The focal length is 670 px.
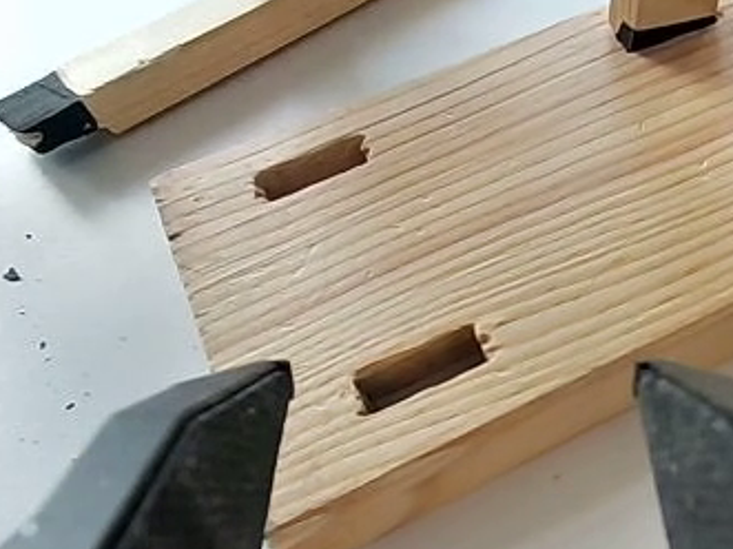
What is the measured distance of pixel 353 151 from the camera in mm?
235

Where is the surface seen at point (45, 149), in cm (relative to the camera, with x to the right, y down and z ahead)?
(-12.0, -4.7, 29.1)

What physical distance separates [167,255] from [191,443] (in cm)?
18.4

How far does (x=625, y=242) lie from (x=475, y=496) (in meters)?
0.082

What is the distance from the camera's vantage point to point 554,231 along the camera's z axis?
0.190 metres

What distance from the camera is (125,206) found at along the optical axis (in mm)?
273

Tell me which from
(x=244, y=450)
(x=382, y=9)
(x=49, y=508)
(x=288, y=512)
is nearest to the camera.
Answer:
(x=49, y=508)

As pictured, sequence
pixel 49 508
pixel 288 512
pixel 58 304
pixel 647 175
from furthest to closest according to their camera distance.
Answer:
pixel 58 304
pixel 647 175
pixel 288 512
pixel 49 508

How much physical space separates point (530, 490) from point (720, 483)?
0.345 ft

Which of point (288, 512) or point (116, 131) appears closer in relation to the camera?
point (288, 512)

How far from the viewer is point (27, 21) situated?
0.368 metres

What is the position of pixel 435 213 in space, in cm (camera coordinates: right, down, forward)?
(2.1, -1.8, 20.4)

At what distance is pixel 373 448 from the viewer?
6.36 inches

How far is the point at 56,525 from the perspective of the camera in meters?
0.066

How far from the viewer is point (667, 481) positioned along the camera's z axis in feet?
0.283

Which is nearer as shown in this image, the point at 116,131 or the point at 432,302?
the point at 432,302

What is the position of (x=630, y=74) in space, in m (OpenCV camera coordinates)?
(0.089, -0.068, 0.224)

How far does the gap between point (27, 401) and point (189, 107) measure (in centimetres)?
13.6

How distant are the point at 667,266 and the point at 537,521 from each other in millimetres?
77

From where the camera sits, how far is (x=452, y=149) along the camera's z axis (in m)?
0.220

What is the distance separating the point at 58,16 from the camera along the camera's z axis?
14.37 inches

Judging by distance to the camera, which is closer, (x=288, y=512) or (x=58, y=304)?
(x=288, y=512)

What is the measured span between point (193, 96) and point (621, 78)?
0.177 m
